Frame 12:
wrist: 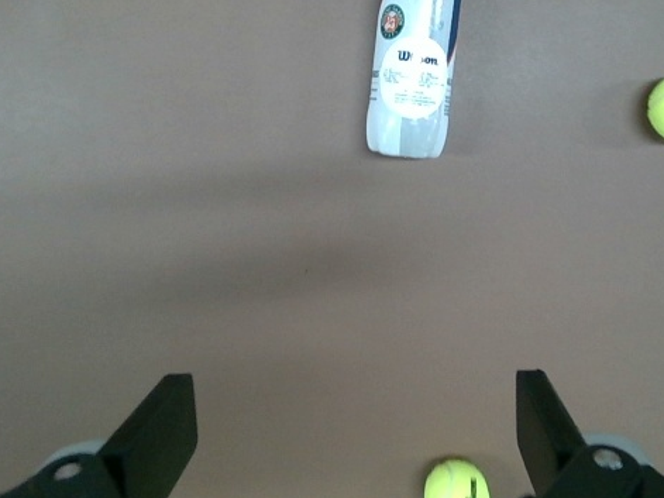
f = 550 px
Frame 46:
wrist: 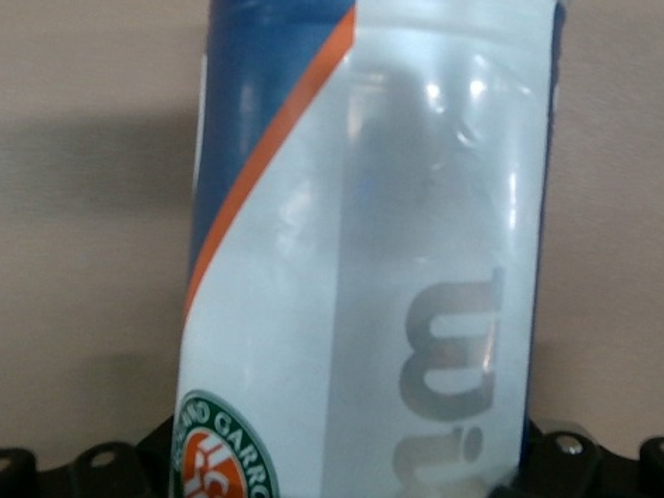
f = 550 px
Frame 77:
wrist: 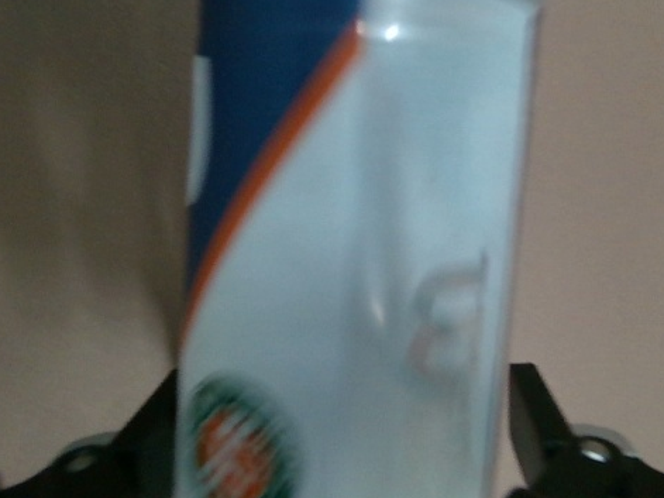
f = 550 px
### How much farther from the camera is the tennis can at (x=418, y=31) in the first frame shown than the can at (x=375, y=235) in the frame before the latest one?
386 millimeters

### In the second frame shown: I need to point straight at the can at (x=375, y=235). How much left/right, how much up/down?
right: 7 millimeters, up: 60 millimeters

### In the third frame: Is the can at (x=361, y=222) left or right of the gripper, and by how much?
right: 4 millimeters

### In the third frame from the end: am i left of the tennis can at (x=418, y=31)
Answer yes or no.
yes

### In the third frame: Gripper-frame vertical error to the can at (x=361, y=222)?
up: 58 millimeters

